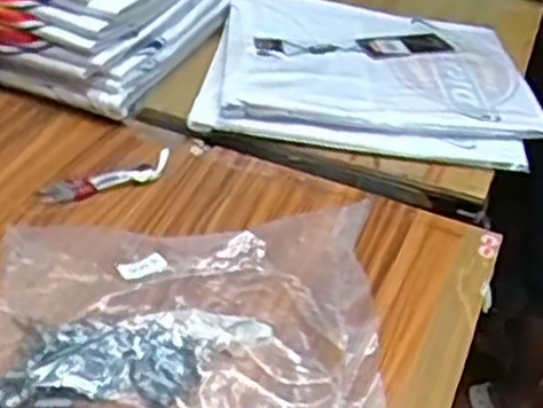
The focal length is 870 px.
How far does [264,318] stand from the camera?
0.634m

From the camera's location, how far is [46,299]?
2.143 ft

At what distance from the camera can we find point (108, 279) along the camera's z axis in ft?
2.191

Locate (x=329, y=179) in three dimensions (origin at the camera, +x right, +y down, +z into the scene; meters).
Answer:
(0.055, -0.023, 0.813)

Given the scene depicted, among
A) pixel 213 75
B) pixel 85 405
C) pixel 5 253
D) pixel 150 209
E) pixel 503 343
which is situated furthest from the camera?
pixel 503 343

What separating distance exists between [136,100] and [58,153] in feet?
0.354

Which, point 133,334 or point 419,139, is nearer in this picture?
point 133,334

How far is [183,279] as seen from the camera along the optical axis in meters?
0.629

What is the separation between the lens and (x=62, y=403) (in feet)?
1.890

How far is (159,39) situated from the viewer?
0.890 metres

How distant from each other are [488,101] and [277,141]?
22.7cm

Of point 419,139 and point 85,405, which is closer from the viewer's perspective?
point 85,405

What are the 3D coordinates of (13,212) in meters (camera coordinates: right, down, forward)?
(-0.217, 0.007, 0.738)

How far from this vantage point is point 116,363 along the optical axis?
0.567 meters

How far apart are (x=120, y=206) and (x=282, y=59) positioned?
25.3 centimetres

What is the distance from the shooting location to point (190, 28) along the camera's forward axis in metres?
0.936

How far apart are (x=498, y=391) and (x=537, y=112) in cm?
101.9

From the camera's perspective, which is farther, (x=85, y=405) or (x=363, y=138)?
(x=363, y=138)

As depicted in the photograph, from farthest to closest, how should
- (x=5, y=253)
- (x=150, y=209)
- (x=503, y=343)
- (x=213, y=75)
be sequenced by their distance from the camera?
(x=503, y=343)
(x=213, y=75)
(x=150, y=209)
(x=5, y=253)

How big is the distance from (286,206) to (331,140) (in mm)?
86

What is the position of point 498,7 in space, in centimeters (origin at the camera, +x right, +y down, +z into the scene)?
(32.6, -28.2, 122.4)

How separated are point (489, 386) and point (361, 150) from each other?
3.433 feet

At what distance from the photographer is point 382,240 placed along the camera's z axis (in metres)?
0.785
